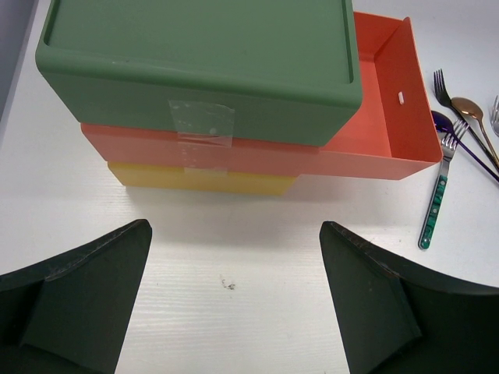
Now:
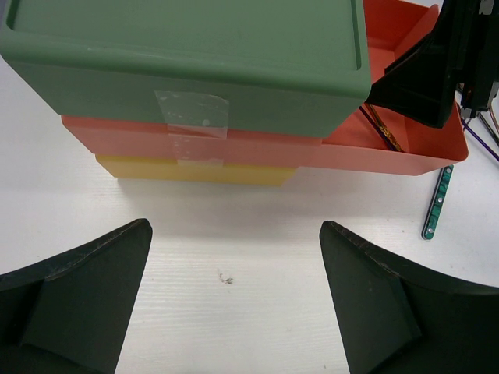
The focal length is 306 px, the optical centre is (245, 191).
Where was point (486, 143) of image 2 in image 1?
[478, 157]
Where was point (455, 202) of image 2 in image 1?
[450, 213]
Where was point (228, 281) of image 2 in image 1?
[230, 287]
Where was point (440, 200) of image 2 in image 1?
[435, 211]
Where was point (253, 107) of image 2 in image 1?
[256, 116]
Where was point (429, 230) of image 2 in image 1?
[425, 240]
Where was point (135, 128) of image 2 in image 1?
[147, 135]
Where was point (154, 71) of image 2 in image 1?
[169, 82]
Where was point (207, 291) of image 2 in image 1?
[209, 296]
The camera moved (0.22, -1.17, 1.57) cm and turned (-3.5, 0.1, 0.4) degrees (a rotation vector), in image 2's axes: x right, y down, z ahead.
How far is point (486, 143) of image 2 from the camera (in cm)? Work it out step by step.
In image 1: (478, 157)
Lens distortion: small
Without the rotation = (478, 157) rotated by (3.5, -0.1, -0.4) degrees = (479, 136)
Parallax in x = 479 - 486 = -7 px, too small to triangulate
Depth ≈ 43.9 cm
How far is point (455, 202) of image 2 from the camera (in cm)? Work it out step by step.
In image 1: (450, 213)
Lens distortion: small
Without the rotation = (450, 213) rotated by (3.5, -0.1, -0.4) degrees = (449, 193)
Parallax in y = 193 - 202 = -9 px, too small to triangulate
Depth ≈ 40.7 cm
